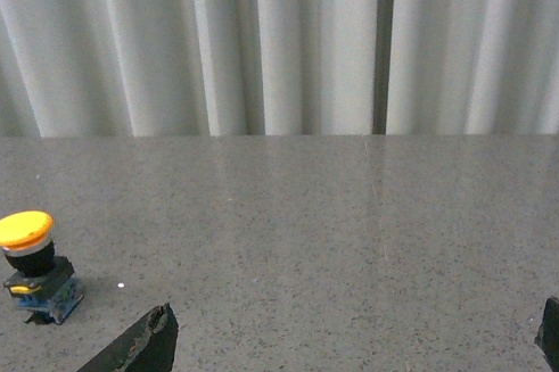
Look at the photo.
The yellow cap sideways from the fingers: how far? It's 19.5 cm to the left.
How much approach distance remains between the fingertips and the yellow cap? Roughly 17.4 cm ahead of the tips.
